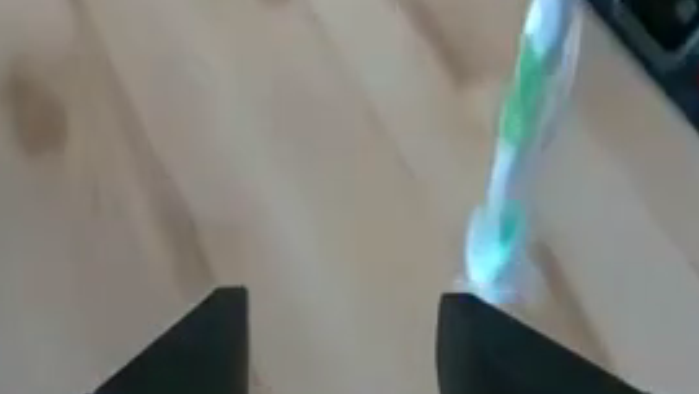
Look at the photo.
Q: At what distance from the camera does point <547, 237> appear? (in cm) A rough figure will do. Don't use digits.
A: Thirty centimetres.
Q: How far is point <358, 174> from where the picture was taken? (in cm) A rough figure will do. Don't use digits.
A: Twenty-nine centimetres.
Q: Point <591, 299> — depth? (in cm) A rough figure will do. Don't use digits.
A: Twenty-eight centimetres.
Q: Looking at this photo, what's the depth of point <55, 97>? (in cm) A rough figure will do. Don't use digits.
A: Twenty-seven centimetres.
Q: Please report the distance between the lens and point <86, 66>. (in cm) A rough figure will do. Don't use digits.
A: Twenty-eight centimetres.
